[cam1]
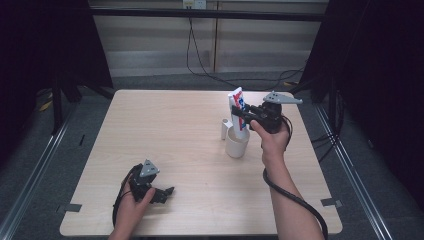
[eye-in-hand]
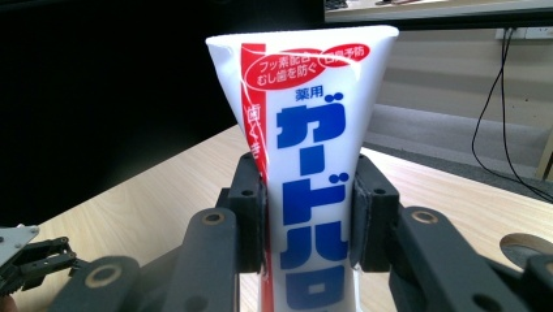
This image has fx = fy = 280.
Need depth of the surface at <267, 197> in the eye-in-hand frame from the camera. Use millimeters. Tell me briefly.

Close to 84mm.

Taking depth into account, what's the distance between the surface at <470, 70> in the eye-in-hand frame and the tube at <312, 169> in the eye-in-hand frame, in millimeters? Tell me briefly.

Somewhere around 1369mm.

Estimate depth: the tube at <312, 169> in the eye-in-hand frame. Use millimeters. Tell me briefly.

Roughly 81mm.

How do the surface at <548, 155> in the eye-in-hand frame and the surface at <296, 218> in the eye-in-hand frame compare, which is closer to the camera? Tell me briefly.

the surface at <296, 218> in the eye-in-hand frame

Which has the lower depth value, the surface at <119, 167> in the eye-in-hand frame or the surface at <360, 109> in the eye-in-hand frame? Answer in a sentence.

The surface at <360, 109> in the eye-in-hand frame is closer.

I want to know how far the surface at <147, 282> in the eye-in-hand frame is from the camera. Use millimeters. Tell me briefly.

Approximately 61mm.

